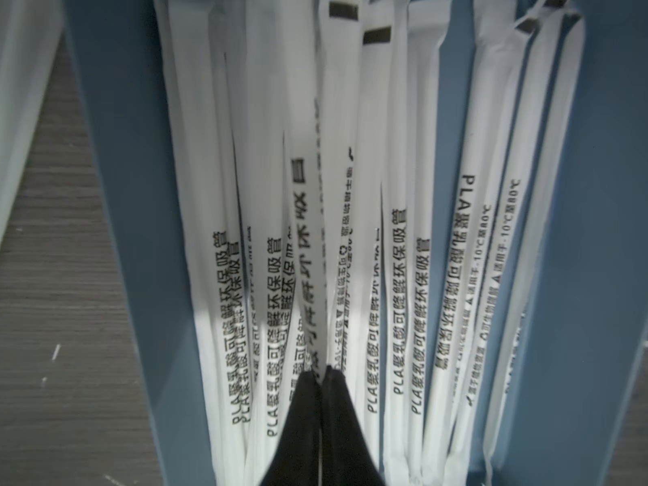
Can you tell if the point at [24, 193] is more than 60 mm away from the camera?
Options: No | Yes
Yes
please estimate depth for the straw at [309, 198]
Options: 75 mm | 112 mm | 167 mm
75 mm
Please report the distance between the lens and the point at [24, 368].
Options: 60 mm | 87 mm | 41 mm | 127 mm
127 mm
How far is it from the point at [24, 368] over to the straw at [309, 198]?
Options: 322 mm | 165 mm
165 mm
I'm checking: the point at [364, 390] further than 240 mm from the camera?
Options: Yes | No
No
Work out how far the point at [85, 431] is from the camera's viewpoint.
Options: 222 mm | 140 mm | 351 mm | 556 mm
140 mm
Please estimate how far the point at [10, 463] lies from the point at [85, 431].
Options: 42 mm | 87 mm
42 mm
